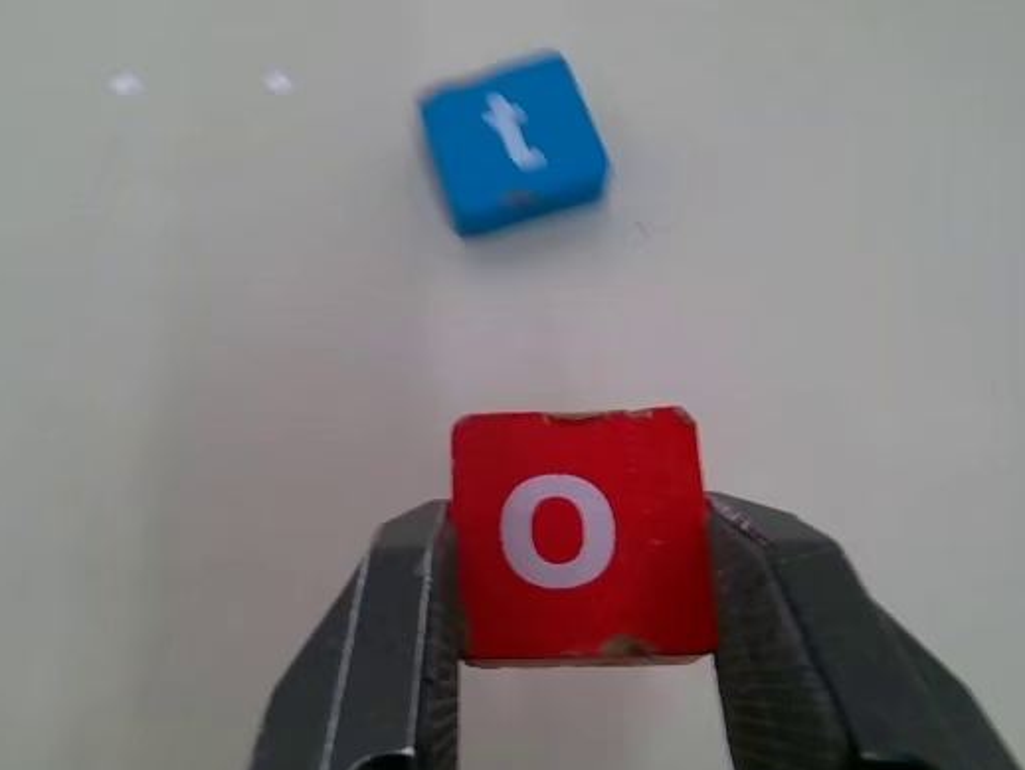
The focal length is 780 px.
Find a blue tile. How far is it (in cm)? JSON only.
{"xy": [513, 139], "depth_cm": 15.4}
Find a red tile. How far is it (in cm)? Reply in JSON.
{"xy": [578, 531], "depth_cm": 9.5}
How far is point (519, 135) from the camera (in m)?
0.155
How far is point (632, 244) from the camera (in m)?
0.152
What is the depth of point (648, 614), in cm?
9.1
